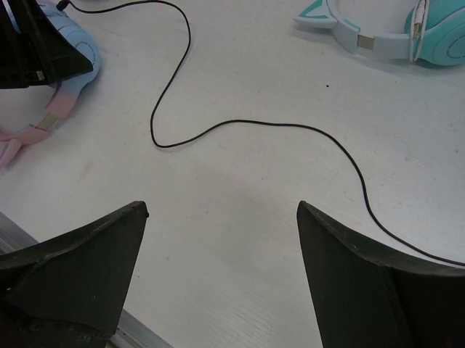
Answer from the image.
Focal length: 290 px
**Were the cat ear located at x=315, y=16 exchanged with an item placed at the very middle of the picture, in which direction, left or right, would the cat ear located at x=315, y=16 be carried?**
Left.

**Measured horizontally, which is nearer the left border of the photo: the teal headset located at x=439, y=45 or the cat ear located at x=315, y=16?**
The cat ear.

